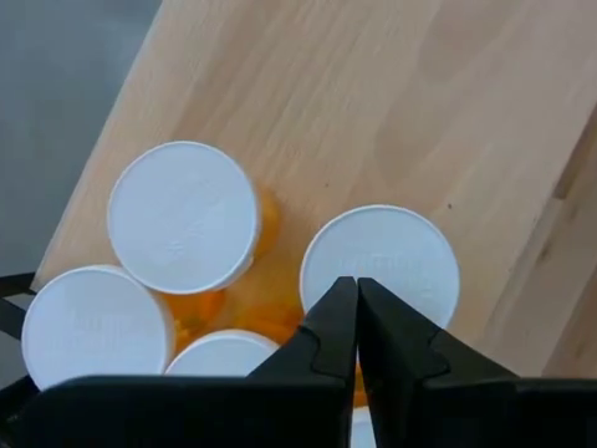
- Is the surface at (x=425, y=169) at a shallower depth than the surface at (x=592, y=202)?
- yes
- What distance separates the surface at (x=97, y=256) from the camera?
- 0.192 m
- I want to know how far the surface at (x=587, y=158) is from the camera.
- 0.302 m
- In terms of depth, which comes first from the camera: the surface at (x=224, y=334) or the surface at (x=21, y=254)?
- the surface at (x=224, y=334)
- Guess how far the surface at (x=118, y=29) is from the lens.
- 1.236 m
